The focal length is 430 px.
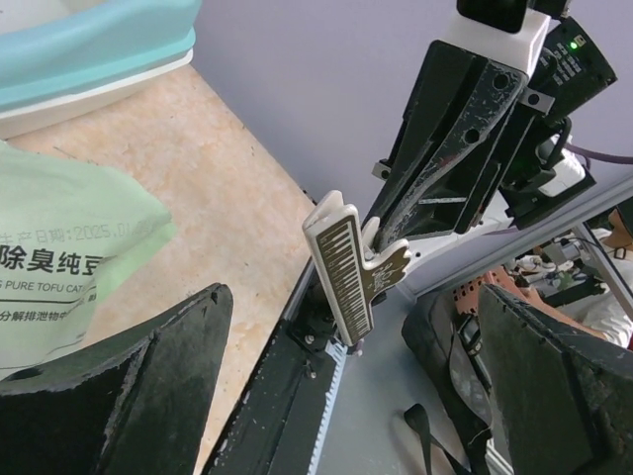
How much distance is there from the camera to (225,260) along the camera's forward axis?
606 millimetres

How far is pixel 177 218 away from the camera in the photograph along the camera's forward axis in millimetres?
582

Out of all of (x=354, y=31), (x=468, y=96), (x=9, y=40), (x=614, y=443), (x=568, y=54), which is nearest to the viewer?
(x=614, y=443)

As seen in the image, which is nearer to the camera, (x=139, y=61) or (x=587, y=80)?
(x=587, y=80)

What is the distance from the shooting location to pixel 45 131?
0.501 metres

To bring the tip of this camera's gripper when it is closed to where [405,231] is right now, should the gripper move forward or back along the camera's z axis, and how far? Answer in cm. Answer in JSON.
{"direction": "forward", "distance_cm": 8.2}

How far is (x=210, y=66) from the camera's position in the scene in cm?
85.8

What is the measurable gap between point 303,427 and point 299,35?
0.662 metres

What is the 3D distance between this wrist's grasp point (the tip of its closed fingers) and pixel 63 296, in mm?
168

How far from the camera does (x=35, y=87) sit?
0.387 meters

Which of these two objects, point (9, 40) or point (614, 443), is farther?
point (9, 40)

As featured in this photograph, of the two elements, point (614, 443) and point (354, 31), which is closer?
point (614, 443)

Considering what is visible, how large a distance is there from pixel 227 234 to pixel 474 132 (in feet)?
1.543

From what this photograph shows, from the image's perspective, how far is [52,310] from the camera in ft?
0.759

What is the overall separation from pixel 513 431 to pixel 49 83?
453 millimetres

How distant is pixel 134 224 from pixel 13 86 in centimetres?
20.4

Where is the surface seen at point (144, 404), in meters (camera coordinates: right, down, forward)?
(-0.035, 0.035, 0.091)

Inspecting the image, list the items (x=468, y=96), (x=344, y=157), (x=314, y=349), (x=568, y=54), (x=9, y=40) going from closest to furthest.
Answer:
(x=468, y=96) < (x=568, y=54) < (x=9, y=40) < (x=314, y=349) < (x=344, y=157)

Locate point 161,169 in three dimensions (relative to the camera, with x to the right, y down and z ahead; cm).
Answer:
(-21.2, -9.3, 60.7)

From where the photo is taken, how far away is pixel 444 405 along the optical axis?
2.687 ft

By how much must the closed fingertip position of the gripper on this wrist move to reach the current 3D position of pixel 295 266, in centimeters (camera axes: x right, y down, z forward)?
(-4.7, 3.0, 57.5)

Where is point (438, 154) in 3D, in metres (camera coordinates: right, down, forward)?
(0.065, -0.044, 0.223)

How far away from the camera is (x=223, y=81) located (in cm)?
86.8

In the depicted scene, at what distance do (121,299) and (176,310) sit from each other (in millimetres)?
387

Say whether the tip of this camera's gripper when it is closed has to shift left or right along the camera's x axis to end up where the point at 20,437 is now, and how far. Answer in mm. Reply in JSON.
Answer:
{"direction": "left", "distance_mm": 52}

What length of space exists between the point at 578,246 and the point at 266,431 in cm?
92.4

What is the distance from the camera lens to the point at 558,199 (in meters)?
0.544
